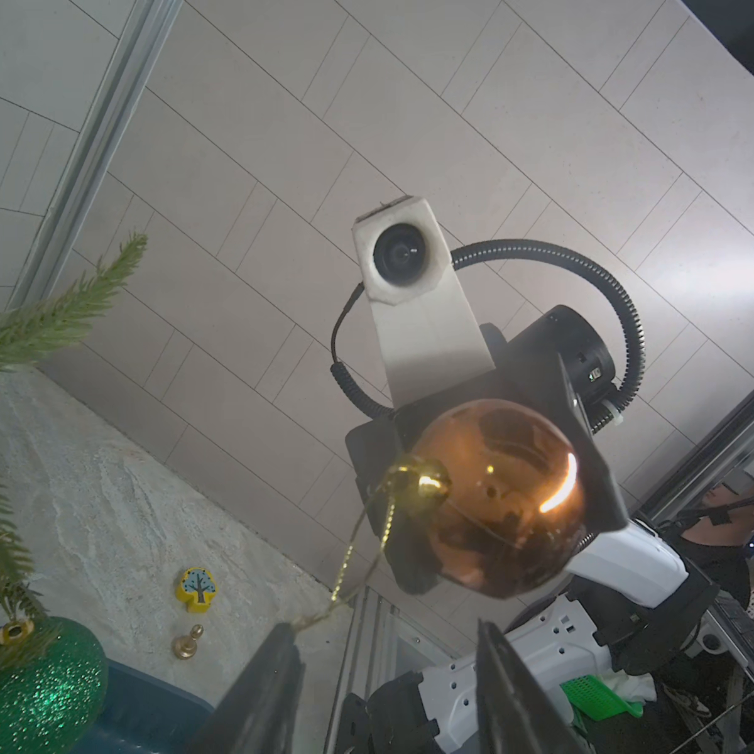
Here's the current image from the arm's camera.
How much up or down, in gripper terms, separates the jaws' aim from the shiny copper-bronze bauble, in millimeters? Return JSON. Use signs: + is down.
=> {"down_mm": -18}
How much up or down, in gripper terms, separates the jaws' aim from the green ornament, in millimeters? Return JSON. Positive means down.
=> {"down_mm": 84}
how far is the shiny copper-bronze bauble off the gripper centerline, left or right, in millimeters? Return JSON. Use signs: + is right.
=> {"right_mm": 28}
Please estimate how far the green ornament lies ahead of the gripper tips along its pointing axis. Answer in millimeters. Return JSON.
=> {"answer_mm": 32}
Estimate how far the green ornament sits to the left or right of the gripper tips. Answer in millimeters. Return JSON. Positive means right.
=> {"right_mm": -135}
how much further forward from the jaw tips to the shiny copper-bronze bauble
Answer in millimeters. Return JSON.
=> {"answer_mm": 13}
